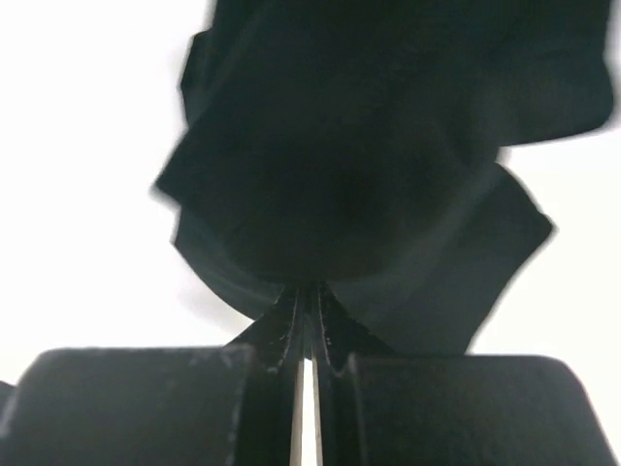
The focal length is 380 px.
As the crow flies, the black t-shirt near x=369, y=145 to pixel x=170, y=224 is 15.1 cm.
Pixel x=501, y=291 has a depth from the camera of 33.4 cm.
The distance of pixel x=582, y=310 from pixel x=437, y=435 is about 42.1 cm.
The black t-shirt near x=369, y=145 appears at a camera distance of 25.4 cm.
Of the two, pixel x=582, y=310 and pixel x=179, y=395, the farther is pixel x=582, y=310.
